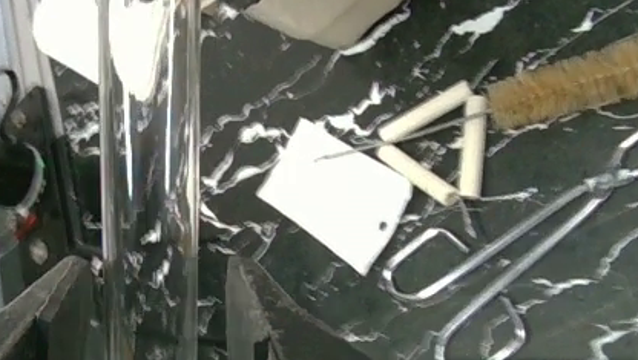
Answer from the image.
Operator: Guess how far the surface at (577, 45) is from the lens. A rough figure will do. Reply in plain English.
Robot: From the lens, the surface at (577, 45) is about 0.36 metres away.
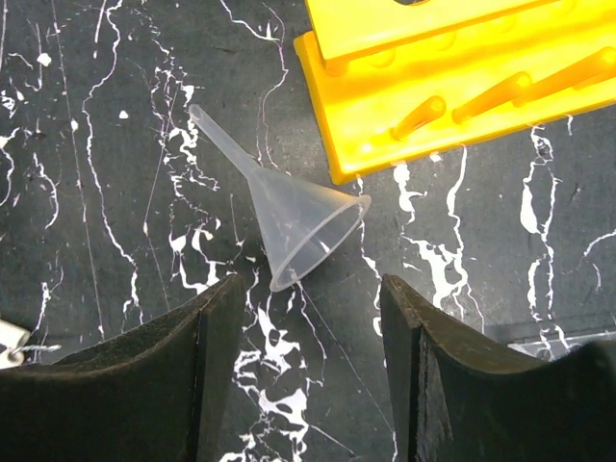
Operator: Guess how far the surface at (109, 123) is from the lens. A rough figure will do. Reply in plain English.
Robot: From the lens, the surface at (109, 123) is about 0.23 metres away.
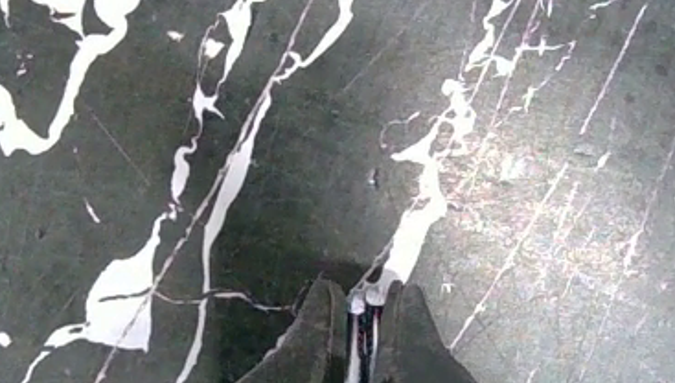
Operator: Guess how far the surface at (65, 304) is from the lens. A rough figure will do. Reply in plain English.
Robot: From the lens, the surface at (65, 304) is about 0.16 metres away.
